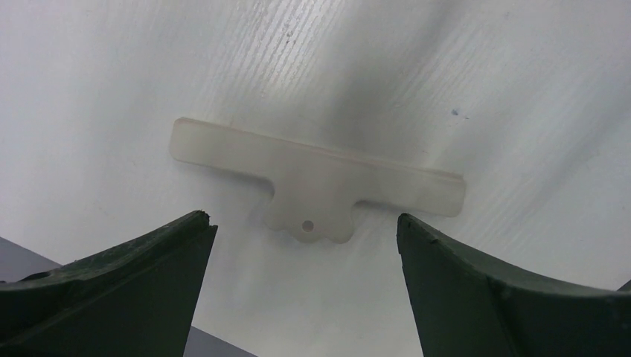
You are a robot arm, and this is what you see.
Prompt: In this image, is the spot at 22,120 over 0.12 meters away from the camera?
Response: yes

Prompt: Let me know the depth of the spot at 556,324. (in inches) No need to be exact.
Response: 2 inches

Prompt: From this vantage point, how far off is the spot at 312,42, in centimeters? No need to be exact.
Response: 15 centimeters

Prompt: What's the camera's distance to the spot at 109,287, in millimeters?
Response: 76 millimeters

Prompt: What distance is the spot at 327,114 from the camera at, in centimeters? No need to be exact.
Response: 16 centimeters

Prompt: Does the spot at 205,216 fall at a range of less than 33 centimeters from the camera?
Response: yes

